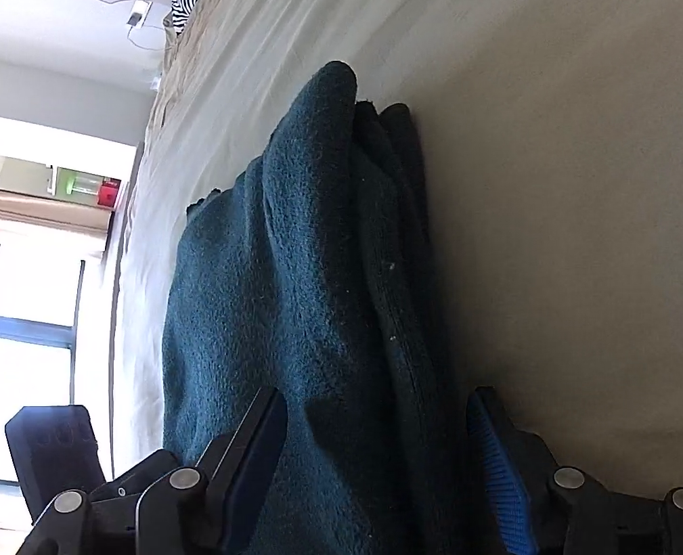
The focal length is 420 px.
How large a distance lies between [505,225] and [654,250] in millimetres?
61

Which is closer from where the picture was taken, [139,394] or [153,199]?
[139,394]

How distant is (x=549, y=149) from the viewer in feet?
0.463

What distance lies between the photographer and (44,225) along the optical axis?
2.265 meters

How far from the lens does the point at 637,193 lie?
0.111 metres

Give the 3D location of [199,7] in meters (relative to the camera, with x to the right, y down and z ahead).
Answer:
(-0.532, -0.971, 1.220)

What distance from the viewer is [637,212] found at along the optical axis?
0.111 metres

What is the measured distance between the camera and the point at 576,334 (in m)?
0.124

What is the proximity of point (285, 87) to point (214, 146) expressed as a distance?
0.627 ft

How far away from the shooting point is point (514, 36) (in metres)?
0.159

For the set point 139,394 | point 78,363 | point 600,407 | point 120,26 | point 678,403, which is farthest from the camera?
point 78,363

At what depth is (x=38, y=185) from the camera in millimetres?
2269

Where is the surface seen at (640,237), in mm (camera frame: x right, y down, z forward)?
(95, -14, 110)

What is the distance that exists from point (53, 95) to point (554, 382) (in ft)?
8.688

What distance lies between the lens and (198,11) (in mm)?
1197

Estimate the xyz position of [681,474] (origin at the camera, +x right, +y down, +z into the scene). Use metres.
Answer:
(0.100, 0.059, 0.083)

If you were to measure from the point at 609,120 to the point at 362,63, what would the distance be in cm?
18.0

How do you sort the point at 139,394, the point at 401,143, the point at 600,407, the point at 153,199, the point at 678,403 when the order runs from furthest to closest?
the point at 153,199, the point at 139,394, the point at 401,143, the point at 600,407, the point at 678,403

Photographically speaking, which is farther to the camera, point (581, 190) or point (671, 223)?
point (581, 190)

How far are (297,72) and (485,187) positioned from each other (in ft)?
0.816

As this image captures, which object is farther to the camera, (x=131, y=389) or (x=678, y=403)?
(x=131, y=389)

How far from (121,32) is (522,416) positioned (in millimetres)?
2460

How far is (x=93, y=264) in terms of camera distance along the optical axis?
8.613ft
